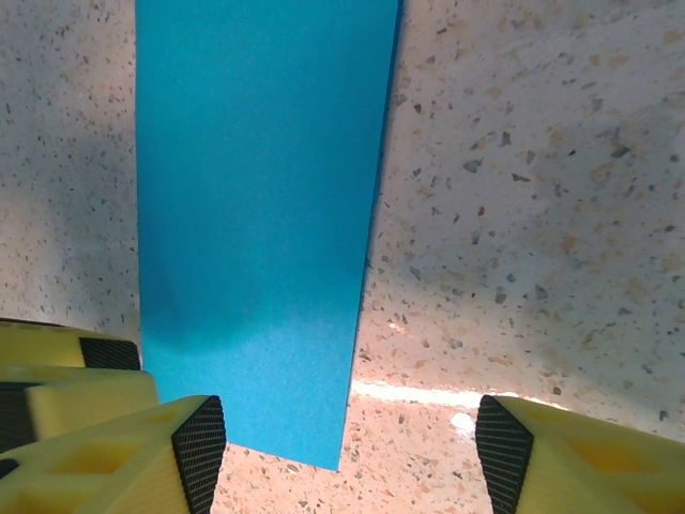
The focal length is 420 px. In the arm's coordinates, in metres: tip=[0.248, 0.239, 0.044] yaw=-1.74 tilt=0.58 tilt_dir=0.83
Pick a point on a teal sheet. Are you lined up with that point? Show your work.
Teal sheet: at (262, 93)
Spot straight below the gripper: (409, 359)
Offset right in the image ~ -0.049 m
Offset up in the image ~ 0.081 m
Image right, in the arm's axes = (cos(yaw), sin(yaw)) = (cos(-1.74), sin(-1.74)) = (-0.168, -0.986)
Image up, in the arm's axes = (-sin(yaw), cos(yaw)) = (0.986, -0.168)
Move = offset right * image right + offset up * image up = -0.049 * (-0.168, -0.986) + 0.081 * (0.986, -0.168) = (0.088, 0.035) m
Goal = tip + move = (0.248, 0.239) + (0.088, 0.035) = (0.336, 0.274) m
Length of the move = sqrt(0.088**2 + 0.035**2) = 0.095 m
Lined up (within 0.02 m)? 0.095 >= 0.02, so no
